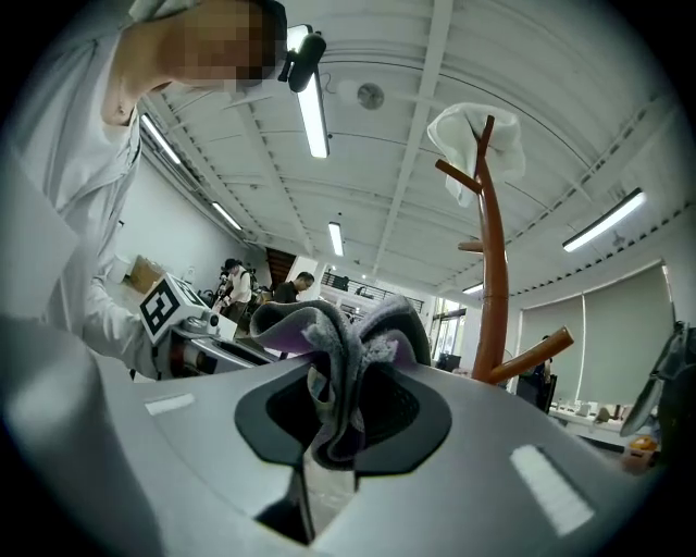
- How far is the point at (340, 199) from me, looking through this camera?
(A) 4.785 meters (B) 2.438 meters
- B
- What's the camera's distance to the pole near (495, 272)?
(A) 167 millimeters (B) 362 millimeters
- A
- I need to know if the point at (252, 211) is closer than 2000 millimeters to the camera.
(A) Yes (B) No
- B
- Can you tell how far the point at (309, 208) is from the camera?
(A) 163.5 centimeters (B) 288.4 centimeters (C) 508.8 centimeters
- B
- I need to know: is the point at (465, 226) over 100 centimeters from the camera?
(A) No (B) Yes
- B
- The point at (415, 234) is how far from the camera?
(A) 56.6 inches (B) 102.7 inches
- B
